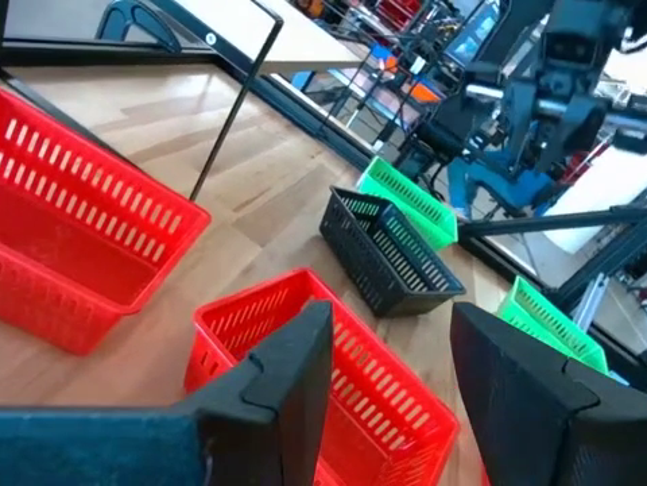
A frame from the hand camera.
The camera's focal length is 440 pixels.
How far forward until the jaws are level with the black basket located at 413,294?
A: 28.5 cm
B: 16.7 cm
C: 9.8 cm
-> A
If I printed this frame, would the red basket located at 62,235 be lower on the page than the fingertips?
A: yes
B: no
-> B
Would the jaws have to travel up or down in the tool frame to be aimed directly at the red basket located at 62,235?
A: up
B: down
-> B
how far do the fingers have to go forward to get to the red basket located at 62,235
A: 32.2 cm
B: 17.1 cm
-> B
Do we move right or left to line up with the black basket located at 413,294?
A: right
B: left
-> A
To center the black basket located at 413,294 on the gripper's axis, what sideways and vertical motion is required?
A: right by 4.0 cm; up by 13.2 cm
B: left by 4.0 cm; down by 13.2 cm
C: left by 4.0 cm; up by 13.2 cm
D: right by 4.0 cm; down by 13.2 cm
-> D
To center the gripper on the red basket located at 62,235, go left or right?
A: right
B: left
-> B
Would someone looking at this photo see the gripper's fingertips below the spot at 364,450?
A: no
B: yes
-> A
